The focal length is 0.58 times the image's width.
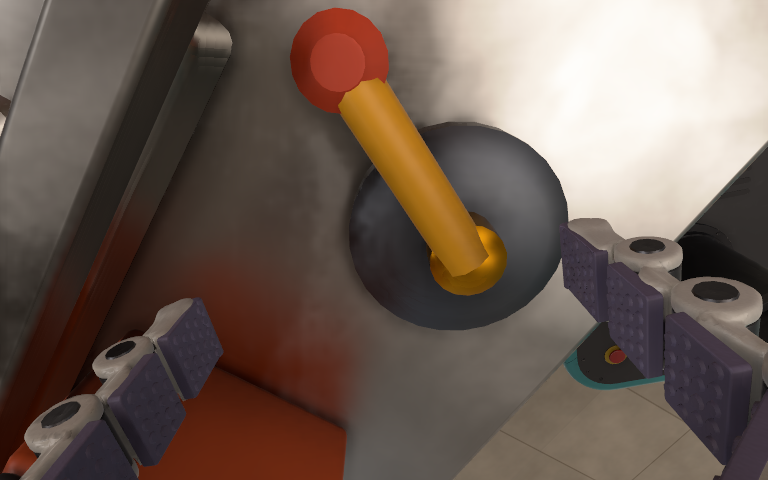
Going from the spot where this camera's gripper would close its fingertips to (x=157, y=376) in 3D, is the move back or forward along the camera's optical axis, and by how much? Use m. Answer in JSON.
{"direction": "back", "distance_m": 0.029}

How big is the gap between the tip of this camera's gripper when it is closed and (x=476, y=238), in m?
0.037

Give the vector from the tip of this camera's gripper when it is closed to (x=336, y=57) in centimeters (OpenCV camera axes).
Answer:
(-1.3, -6.9, -1.8)

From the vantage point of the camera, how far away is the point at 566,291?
0.686 feet

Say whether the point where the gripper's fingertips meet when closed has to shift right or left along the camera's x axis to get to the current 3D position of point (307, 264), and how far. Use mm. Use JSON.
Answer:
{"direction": "left", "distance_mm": 34}

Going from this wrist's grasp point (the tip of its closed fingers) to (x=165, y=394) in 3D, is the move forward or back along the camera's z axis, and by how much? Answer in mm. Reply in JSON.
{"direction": "back", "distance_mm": 27}

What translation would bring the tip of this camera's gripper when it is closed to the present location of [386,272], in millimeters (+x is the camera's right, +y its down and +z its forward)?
(2, -3, 37)

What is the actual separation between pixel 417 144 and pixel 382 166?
0.043 ft

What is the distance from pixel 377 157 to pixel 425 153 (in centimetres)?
1.5

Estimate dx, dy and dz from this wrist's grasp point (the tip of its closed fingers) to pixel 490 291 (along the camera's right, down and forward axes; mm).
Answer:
(45, 5, 40)

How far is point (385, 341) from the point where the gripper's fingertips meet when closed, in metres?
0.077

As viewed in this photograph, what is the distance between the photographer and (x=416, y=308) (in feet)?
0.629

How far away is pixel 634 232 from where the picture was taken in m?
0.198

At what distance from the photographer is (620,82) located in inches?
6.90

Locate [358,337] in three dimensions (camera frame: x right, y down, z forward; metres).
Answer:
(-0.012, 0.047, 0.218)

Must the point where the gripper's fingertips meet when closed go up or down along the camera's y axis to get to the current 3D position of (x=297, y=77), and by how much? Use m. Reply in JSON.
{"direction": "up", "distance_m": 0.066}

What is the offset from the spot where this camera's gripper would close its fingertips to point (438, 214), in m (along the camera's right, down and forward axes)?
(0.019, -0.025, 0.000)

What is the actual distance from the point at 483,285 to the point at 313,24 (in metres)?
0.103

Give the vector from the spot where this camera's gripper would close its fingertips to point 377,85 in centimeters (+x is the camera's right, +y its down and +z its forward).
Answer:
(-0.1, -6.3, -1.2)

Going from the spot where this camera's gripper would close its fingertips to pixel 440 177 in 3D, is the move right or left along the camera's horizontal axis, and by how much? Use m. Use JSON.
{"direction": "right", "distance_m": 0.019}
